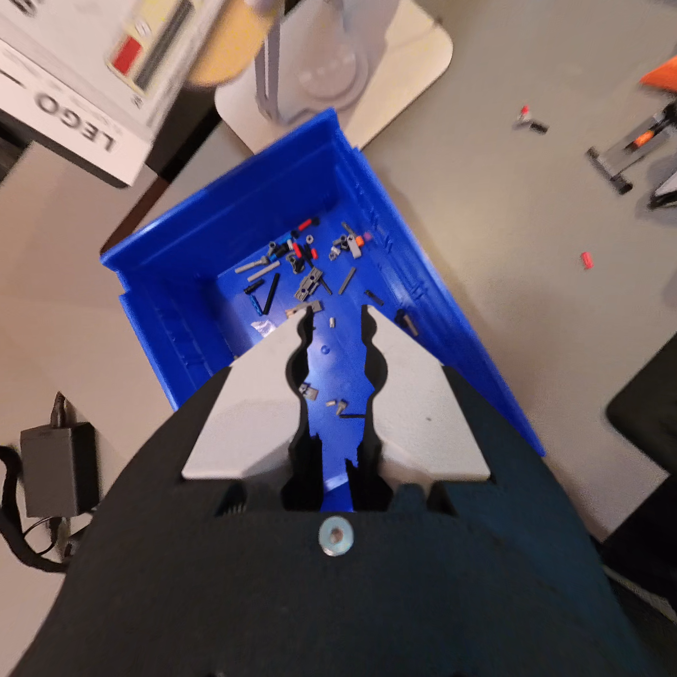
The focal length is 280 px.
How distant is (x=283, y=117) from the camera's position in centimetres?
30.6

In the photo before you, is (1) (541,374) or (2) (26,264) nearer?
(1) (541,374)

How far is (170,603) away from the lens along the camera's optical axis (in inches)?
1.65

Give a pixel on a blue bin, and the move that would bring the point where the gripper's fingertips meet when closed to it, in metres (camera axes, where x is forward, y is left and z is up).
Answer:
[234, 216], offset (0.096, 0.091, 0.091)

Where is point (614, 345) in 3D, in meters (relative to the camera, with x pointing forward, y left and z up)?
(0.271, -0.264, -0.006)

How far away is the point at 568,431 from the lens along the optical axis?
10.78 inches

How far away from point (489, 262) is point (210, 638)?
0.32 meters

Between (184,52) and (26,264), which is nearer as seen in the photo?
(184,52)

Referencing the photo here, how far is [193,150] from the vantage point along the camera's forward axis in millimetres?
331

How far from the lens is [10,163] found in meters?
1.22

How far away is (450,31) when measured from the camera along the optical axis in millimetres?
296

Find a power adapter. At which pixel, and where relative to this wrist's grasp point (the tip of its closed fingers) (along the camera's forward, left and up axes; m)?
[55, 469], offset (0.170, 0.321, -0.164)

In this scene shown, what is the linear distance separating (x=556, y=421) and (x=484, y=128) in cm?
30.1

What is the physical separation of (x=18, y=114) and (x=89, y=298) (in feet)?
0.90

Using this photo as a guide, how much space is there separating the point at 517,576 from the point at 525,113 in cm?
38.4

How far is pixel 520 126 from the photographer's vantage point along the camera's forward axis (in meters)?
0.29

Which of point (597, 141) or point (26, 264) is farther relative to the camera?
point (26, 264)

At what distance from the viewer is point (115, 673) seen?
0.119 feet

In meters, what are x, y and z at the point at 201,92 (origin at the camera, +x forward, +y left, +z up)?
(0.326, 0.158, 0.282)
